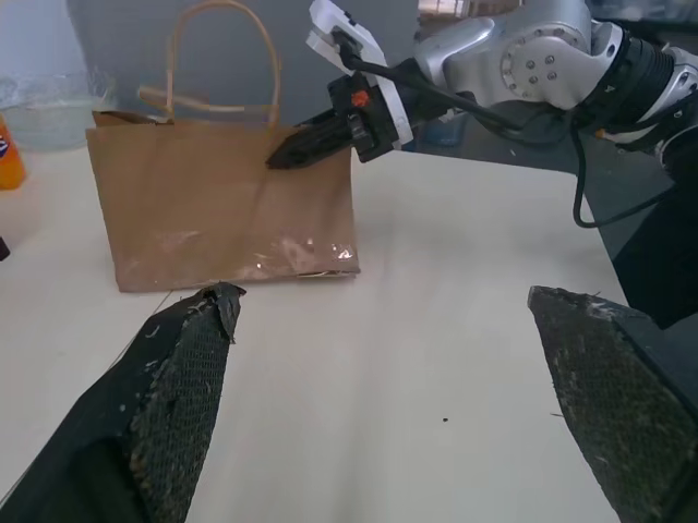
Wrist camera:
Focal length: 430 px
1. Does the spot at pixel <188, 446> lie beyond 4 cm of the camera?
yes
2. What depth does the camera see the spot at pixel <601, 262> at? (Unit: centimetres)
42.2 cm
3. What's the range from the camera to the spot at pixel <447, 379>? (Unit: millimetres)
302 mm
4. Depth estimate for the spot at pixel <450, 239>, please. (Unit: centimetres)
43.5 cm
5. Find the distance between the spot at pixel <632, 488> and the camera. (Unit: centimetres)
6.7 cm
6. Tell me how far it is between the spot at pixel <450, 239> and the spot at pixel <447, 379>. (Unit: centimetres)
17.4 cm
